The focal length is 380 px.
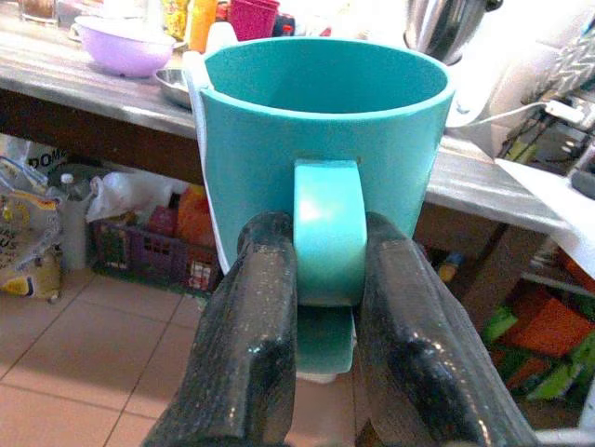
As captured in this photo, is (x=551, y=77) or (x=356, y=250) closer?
(x=356, y=250)

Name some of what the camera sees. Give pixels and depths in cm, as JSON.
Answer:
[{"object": "teal mug", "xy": [321, 140], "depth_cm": 8.2}]

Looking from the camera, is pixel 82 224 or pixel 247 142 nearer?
pixel 247 142

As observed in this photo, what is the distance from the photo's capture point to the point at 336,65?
0.14 m

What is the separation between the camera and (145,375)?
3.134 ft

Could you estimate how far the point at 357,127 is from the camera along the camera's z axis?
0.263 feet

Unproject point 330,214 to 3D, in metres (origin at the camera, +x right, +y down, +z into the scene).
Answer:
(0.007, -0.001, 0.077)

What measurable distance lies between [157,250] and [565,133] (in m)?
1.12

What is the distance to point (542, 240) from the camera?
508 millimetres

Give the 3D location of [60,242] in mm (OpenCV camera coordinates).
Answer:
(-636, 64, 1010)

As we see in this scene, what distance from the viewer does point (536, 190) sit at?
689 millimetres

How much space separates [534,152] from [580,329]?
45.2 centimetres

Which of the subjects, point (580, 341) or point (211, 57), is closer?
point (211, 57)

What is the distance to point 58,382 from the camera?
2.936 ft

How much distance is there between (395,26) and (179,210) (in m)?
0.76

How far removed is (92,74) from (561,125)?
989 millimetres

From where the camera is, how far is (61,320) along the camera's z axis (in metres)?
1.04

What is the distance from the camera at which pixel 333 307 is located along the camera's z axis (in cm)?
8.2
